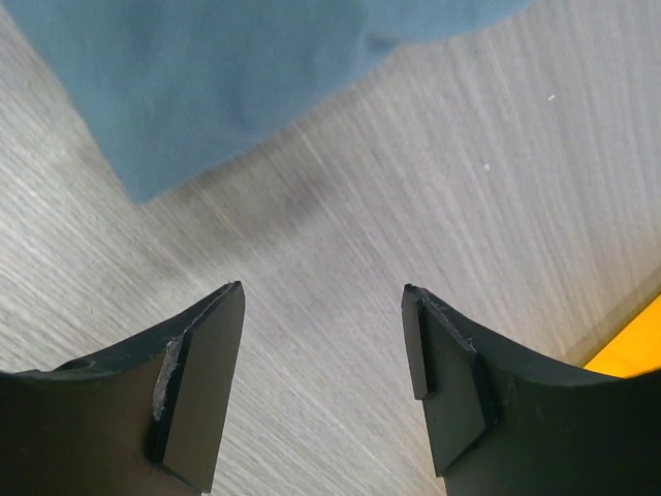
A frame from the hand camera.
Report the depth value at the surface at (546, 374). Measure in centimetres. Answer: 6.9 cm
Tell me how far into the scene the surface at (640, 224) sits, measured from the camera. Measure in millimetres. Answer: 337 mm
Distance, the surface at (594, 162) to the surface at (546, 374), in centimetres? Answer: 28.1 cm
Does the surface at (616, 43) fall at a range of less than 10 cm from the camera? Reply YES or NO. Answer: NO
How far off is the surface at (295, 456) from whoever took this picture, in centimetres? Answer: 24.9 cm
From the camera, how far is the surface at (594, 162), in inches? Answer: 11.4 in
